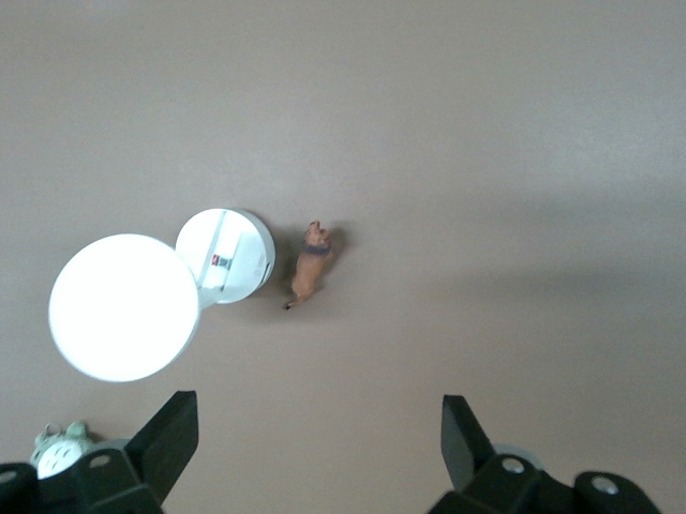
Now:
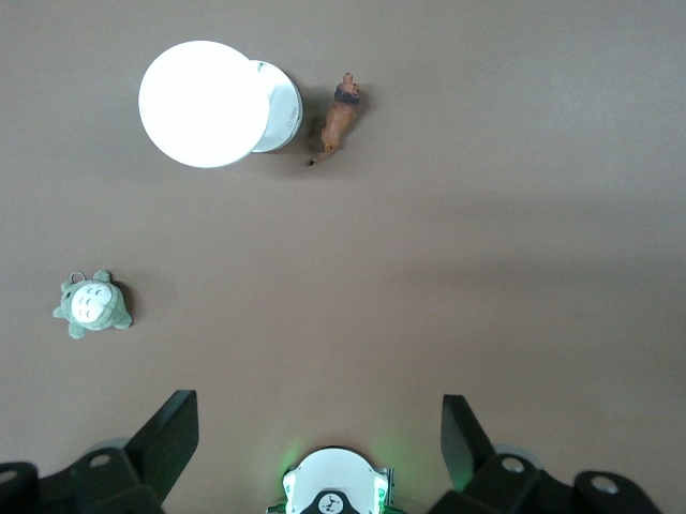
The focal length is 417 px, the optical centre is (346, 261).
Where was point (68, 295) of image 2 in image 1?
[37, 454]
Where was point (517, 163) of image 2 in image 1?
[526, 298]
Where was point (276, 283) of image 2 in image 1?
[258, 435]
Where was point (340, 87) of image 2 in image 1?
[305, 237]
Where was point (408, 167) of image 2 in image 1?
[398, 307]
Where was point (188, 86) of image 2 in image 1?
[102, 289]
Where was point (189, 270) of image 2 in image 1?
hidden
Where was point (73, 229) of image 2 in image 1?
[47, 379]
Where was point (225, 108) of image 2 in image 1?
[144, 312]
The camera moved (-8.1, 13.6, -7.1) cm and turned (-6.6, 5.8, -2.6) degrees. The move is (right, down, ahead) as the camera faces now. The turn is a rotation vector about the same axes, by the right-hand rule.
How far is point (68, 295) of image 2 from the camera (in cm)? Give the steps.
Same point in image 1: (37, 454)
Lens distortion: small
Corrected for the turn = (37, 454) rotated by (6.6, -5.8, 2.6) degrees = (-25, 396)
Parallax in y = 396 - 295 = 101 px
Pixels from centre = 396 - 261 = 135 px
Depth = (focal length * move down - pixels from centre * move ahead) / parallax = (417 * 13.6 - 135 * (-7.1)) / 101 = (5671.2 - (-958.5)) / 101 = 6629.7 / 101 = 65.6 cm
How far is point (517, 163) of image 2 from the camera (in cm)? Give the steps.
Same point in image 1: (526, 298)
Lens distortion: small
Corrected for the turn = (526, 298) rotated by (6.6, -5.8, 2.6) degrees = (476, 256)
Parallax in y = 256 - 163 = 93 px
Pixels from centre = 256 - 261 = -5 px
Depth = (focal length * move down - pixels from centre * move ahead) / parallax = (417 * 13.6 - (-5) * (-7.1)) / 93 = (5671.2 - 35.5) / 93 = 5635.7 / 93 = 60.6 cm
